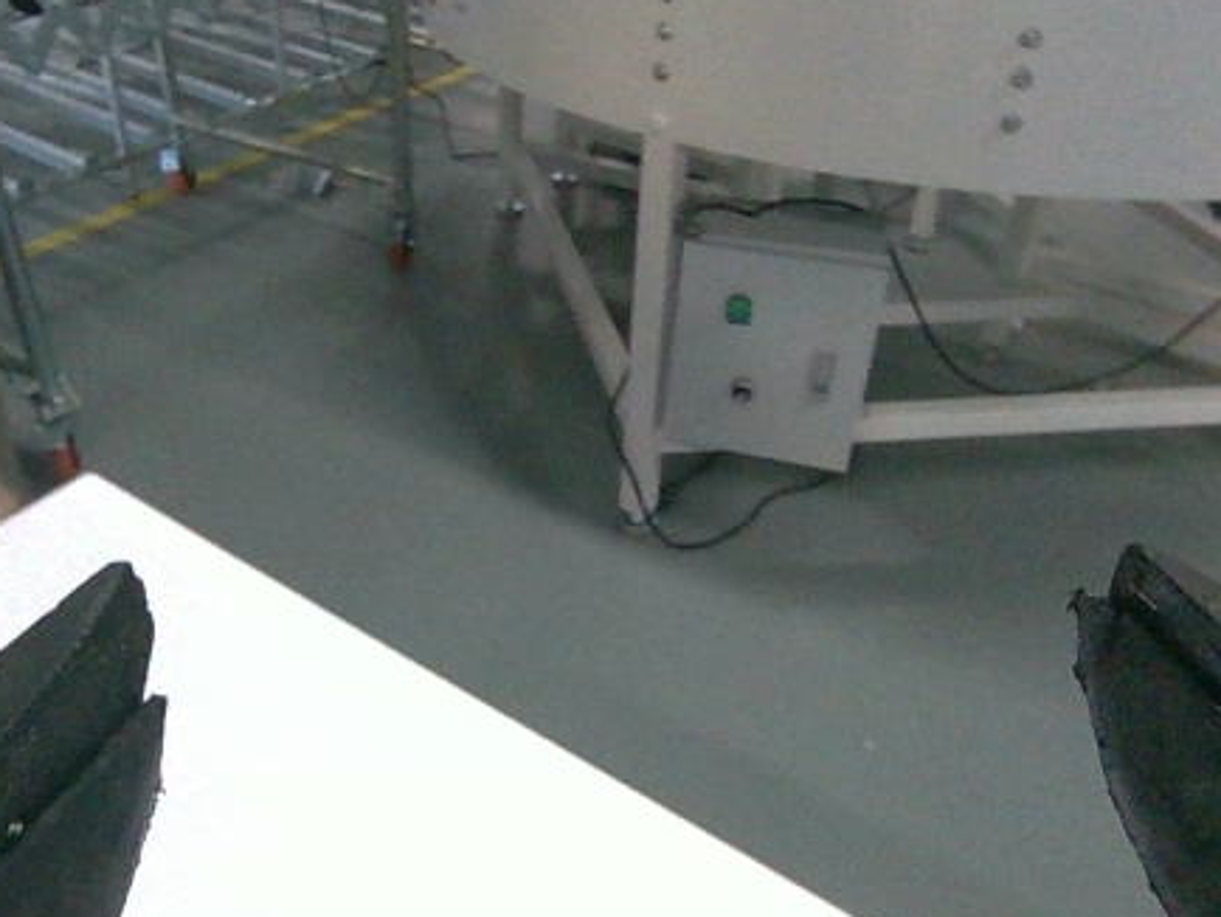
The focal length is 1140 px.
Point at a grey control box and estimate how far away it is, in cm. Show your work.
Location: (780, 288)
Opposite edges: (677, 316), (872, 346)
Span in the image = sqrt((872 - 677)^2 + (346 - 316)^2) = 197 px
Real span ≈ 25.5 cm
Depth = focal length * real span / span in the image = 1140 * 25.5 / 197 = 147.6 cm
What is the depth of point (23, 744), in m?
0.077
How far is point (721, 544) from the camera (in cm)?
169.7
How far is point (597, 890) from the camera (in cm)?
38.0
